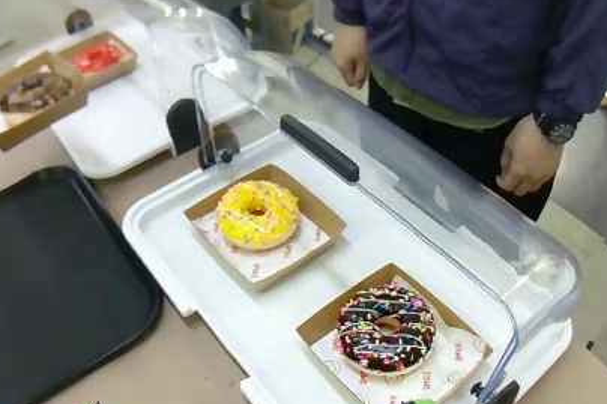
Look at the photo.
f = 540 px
1. To get the black tray at (39, 292) more centred, should the arm rotate the camera a bit left?
[A] yes
[B] no
A
2. Which side edge, left or right, would the black tray at (39, 292) leave the frame through if it took the longest horizontal path out?
[A] right
[B] left
A
